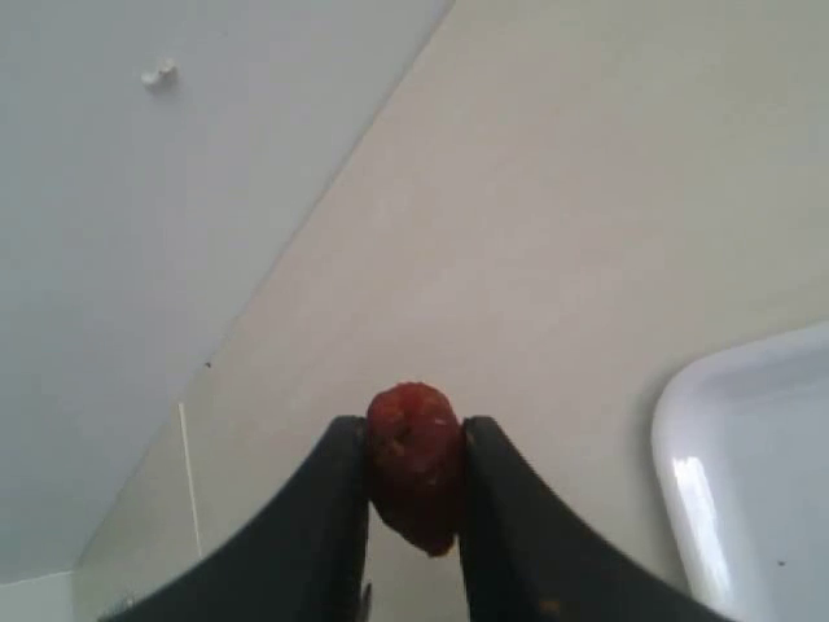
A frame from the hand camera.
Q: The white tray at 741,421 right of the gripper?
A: yes
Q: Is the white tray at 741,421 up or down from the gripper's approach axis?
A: down
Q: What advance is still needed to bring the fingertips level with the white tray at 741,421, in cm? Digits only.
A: 6.6
